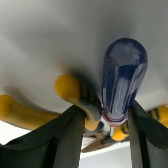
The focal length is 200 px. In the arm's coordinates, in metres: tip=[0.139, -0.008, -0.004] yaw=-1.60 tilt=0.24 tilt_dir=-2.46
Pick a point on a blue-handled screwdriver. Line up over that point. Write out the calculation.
Blue-handled screwdriver: pixel (123, 74)
Where the gripper would land: (104, 103)
Offset right in the picture ≈ 0.010 m
Offset up in the picture ≈ 0.056 m
Picture right, in the arm's axes = (cos(yaw), sin(yaw)) = (cos(-1.60), sin(-1.60)) = (-0.029, -1.000)
Picture up, in the arm's axes = (-sin(yaw), cos(yaw)) = (1.000, -0.029)
Move = offset right × picture right + offset up × picture up = 0.010 × (-0.029, -1.000) + 0.056 × (1.000, -0.029) = (0.056, -0.012) m
Goal = tip + move = (0.139, -0.008) + (0.056, -0.012) = (0.195, -0.020) m
Length of the move = √(0.056² + (-0.012)²) = 0.057 m
Lined up before the move (within 0.02 m)? 0.057 ≥ 0.02, so no
